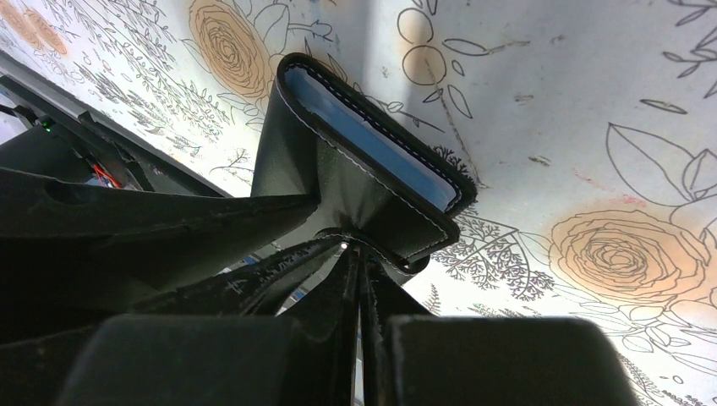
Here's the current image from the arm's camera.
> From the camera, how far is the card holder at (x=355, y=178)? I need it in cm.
12.0
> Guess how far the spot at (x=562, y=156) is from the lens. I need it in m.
0.091
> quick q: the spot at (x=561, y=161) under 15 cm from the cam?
Yes.
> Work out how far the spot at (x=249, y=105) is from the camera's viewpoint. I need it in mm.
154
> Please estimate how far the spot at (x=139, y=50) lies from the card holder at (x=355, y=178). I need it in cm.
13.5
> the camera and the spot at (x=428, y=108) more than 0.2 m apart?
No.
